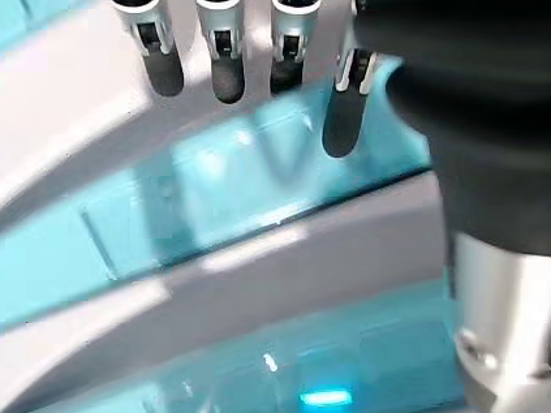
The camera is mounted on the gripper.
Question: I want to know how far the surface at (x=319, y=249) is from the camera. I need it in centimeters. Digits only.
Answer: 11.7

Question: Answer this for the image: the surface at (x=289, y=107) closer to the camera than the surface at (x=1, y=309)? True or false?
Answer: True.

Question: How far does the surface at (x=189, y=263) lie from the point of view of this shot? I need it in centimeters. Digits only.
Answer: 12.6

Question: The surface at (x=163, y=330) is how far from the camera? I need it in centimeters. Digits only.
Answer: 12.7

